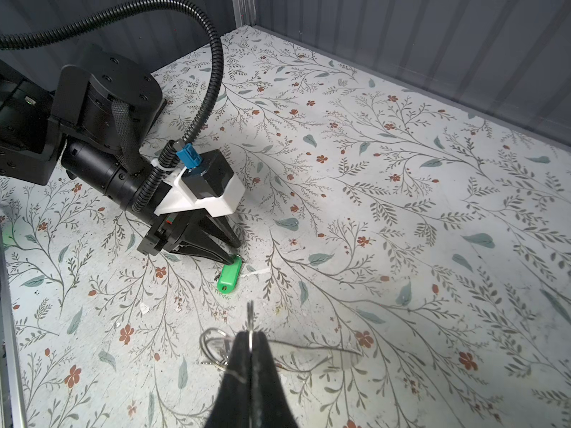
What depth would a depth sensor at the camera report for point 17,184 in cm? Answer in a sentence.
Point 17,184 sits about 38.4 cm away.
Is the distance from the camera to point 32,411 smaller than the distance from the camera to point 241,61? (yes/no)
Yes.
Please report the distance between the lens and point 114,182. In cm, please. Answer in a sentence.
That's 21.8 cm.
